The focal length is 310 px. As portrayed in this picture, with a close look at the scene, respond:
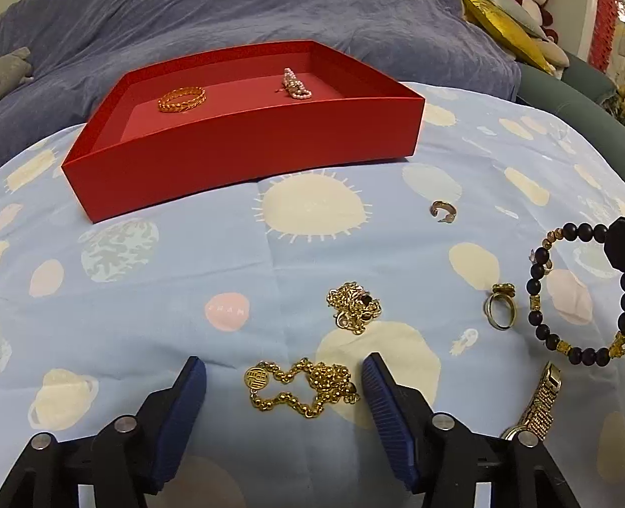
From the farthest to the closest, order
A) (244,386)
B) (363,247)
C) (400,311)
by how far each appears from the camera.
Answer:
(363,247)
(400,311)
(244,386)

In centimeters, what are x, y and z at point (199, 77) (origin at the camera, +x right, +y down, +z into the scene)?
(-13.3, -22.4, 32.3)

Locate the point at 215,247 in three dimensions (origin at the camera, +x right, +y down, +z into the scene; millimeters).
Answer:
(-51, -4, 159)

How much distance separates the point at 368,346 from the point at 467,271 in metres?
0.077

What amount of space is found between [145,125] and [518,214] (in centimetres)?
34.8

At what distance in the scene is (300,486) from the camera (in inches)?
3.44

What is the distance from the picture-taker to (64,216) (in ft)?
0.574

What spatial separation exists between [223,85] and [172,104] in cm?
8.1

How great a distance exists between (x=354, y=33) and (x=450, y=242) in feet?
2.717

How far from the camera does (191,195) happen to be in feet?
0.622

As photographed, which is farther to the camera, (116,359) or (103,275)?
(103,275)

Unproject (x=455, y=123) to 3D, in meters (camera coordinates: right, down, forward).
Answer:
(0.161, -0.147, 0.298)

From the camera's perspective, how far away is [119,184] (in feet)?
0.524

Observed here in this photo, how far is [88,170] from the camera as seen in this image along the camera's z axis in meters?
0.144

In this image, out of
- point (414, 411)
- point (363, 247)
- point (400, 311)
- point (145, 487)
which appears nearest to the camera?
point (145, 487)

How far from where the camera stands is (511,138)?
0.980 ft

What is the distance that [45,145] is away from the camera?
0.837 feet

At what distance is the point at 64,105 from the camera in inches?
21.18

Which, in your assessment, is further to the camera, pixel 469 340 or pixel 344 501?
pixel 469 340

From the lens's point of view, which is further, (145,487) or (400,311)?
(400,311)

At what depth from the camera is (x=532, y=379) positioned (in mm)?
116

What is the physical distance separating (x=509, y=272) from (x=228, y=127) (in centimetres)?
18.5

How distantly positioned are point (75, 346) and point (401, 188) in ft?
0.708
